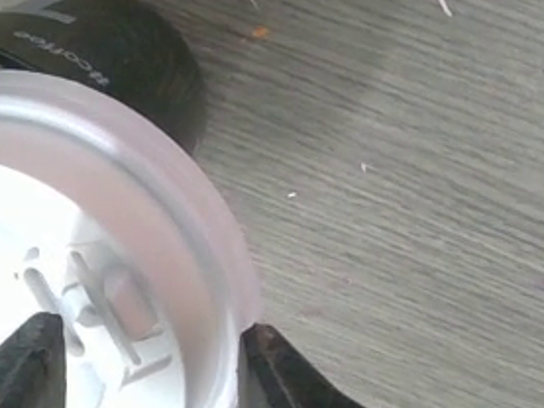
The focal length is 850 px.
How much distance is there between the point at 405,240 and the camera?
0.857ft

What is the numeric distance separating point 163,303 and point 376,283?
135 millimetres

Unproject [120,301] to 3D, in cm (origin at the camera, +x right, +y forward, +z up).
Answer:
(-2.7, 14.6, -1.7)

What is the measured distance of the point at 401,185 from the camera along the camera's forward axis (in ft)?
0.831

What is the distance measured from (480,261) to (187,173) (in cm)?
13.7

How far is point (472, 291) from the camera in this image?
26.5 centimetres

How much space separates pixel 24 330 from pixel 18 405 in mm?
34

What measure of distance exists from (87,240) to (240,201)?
126 mm

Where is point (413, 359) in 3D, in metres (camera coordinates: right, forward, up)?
(0.045, 0.281, -0.051)

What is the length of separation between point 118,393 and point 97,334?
0.043ft

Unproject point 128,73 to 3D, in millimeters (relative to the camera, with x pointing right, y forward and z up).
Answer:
(-32, 185, 28)

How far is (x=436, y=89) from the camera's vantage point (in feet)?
0.783

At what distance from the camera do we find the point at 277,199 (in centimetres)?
26.3

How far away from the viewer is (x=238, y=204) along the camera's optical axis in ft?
0.873

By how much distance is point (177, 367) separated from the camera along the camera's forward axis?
150 millimetres

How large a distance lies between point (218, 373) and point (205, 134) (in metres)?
0.109

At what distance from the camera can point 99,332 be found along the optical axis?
148mm

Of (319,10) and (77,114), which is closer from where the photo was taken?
(77,114)

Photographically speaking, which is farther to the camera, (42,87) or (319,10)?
(319,10)

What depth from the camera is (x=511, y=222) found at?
25.3cm
